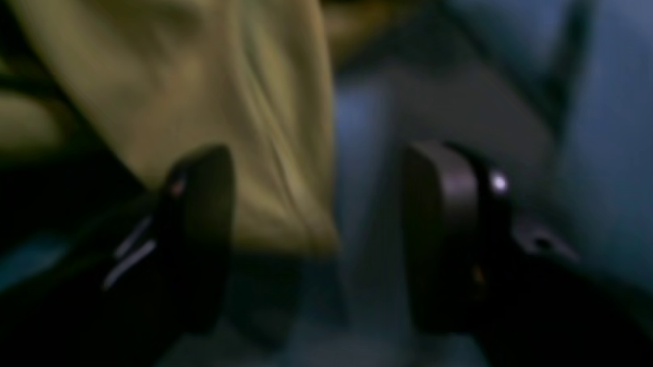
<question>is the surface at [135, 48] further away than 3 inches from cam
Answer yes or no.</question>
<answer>yes</answer>
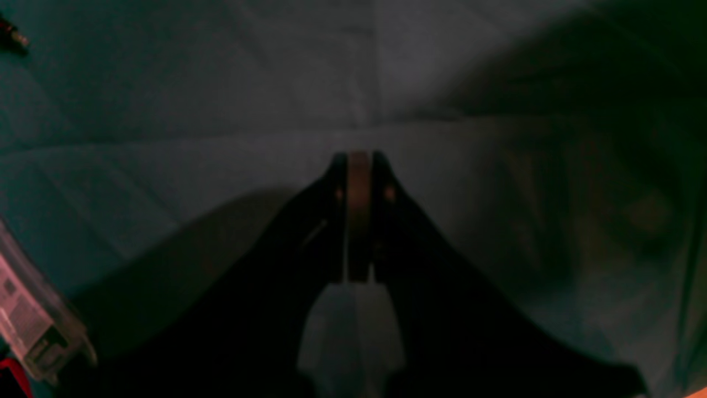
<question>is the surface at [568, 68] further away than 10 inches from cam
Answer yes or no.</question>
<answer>no</answer>
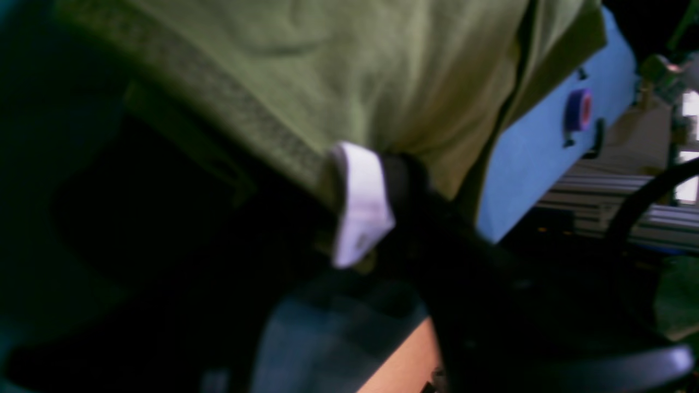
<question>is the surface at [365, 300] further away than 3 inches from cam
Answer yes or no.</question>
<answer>yes</answer>
